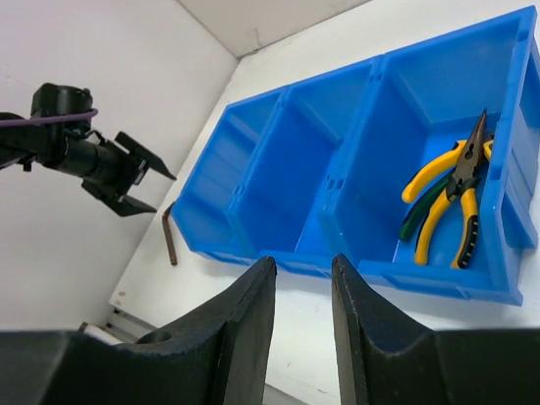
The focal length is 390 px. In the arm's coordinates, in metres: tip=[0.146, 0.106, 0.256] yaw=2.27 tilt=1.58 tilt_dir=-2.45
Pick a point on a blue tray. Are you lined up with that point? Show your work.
Blue tray: pixel (306, 164)
Where the gripper would land, going straight down: (501, 400)
Gap right in the image ≈ -0.149 m
Gap up in the image ≈ 0.320 m
Image right, in the arm's axes = (cos(yaw), sin(yaw)) = (cos(2.27), sin(2.27)) = (-0.644, 0.765)
Image up, in the arm's axes = (-sin(yaw), cos(yaw)) = (-0.765, -0.644)
Move = gap right × image right + gap up × image up = -0.149 × (-0.644, 0.765) + 0.320 × (-0.765, -0.644) = (-0.149, -0.320) m
New position = tip + move = (0.146, 0.106) + (-0.149, -0.320) = (-0.003, -0.214) m
Distance to move = √((-0.149)² + (-0.320)²) = 0.353 m
Lined up (within 0.02 m)? 0.353 ≥ 0.02, so no
